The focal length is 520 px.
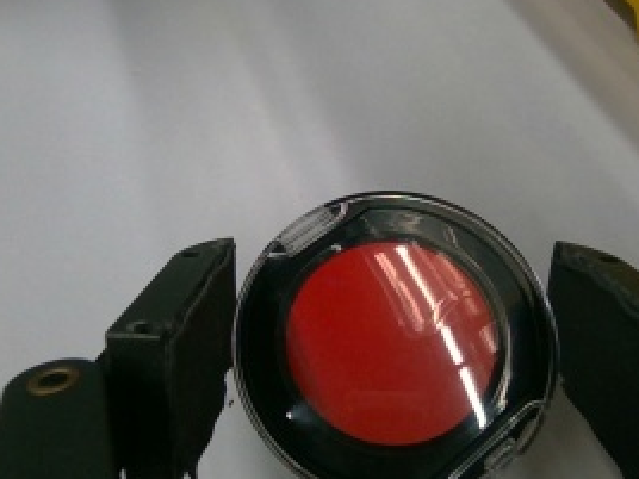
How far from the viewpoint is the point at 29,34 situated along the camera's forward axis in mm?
204

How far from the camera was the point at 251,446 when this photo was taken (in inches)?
4.98

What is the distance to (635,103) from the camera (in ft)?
0.553

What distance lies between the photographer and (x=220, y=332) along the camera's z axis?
88 mm

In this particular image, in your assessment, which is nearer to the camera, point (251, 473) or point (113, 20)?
point (251, 473)

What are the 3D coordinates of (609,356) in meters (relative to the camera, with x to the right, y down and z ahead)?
(0.044, 0.018, 0.077)

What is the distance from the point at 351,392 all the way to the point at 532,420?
1.05 inches

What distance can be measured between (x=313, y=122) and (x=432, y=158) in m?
0.042

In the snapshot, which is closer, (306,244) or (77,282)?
(306,244)

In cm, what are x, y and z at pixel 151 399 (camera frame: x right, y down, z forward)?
(-2.2, 2.1, 6.8)

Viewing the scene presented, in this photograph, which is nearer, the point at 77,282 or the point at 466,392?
the point at 466,392

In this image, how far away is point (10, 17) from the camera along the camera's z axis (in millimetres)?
209

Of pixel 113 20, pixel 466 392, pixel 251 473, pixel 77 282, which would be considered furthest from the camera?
pixel 113 20

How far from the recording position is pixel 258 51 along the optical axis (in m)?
0.192

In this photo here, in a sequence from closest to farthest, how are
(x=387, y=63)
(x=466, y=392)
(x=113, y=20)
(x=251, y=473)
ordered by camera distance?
1. (x=466, y=392)
2. (x=251, y=473)
3. (x=387, y=63)
4. (x=113, y=20)

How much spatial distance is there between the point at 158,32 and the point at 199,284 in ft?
0.504

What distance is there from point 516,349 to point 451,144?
0.329 feet

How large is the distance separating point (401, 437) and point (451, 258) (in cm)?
3.0

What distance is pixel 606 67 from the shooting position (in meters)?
0.177

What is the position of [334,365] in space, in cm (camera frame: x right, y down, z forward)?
(0.2, 2.0, 8.0)

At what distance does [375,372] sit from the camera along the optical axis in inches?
3.12

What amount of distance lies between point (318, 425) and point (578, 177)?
0.402ft

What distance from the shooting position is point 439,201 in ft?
0.297
